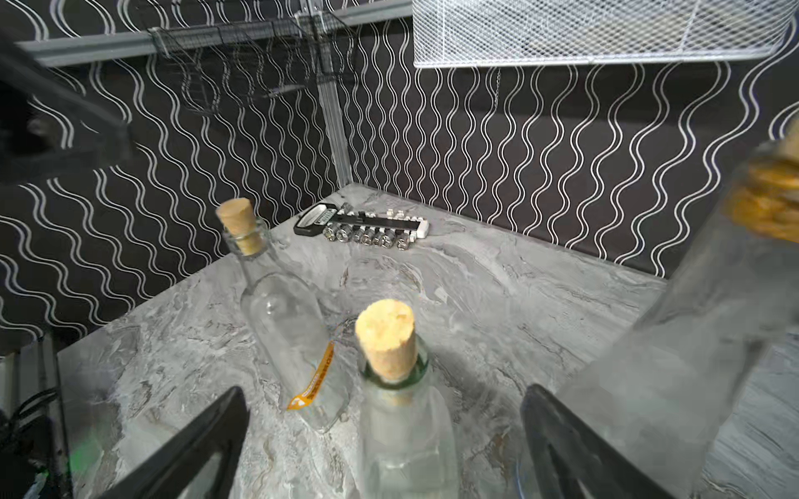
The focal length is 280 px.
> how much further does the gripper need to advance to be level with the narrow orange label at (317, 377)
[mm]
137mm
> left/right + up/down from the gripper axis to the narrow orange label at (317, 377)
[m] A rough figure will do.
0.07m left / 0.16m down
